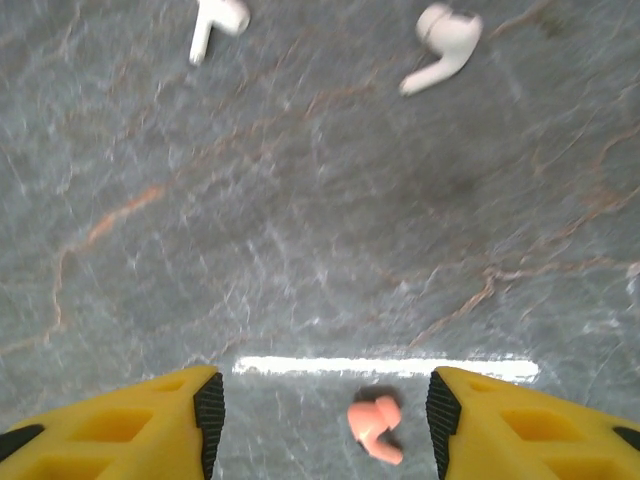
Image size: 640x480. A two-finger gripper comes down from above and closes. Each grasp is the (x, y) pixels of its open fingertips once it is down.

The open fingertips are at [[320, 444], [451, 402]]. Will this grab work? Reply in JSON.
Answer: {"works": true}

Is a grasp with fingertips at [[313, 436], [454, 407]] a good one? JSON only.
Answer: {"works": true}

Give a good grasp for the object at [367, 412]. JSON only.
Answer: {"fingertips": [[326, 403], [433, 441]]}

